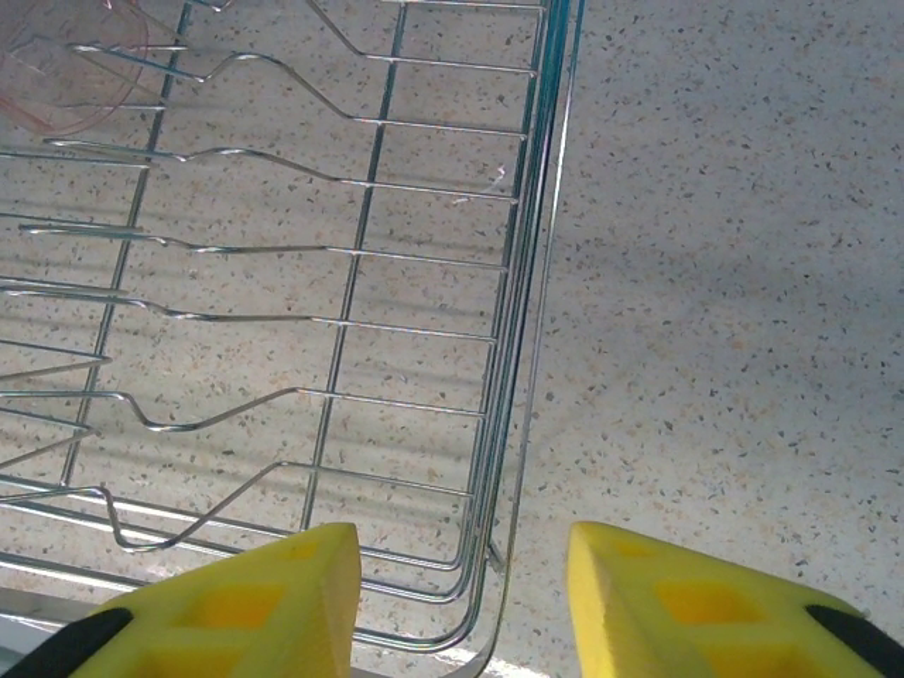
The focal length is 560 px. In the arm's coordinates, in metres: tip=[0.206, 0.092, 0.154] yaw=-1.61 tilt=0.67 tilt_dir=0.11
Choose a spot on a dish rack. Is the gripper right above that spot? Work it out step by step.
Dish rack: at (274, 274)
Where the gripper would land: (489, 513)
Gap right in the image: about -0.106 m
Gap up in the image: about 0.103 m
Image right, in the arm's axes = (cos(yaw), sin(yaw)) = (cos(-1.61), sin(-1.61)) = (-0.039, -0.999)
Image up, in the arm's axes = (-sin(yaw), cos(yaw)) = (0.999, -0.039)
Move = gap right * image right + gap up * image up = -0.106 * (-0.039, -0.999) + 0.103 * (0.999, -0.039) = (0.107, 0.102) m
New position = tip + move = (0.206, 0.092) + (0.107, 0.102) = (0.313, 0.194) m
Distance to move = sqrt(0.107^2 + 0.102^2) = 0.148 m
Lined up (within 0.02 m)? 0.148 >= 0.02, so no
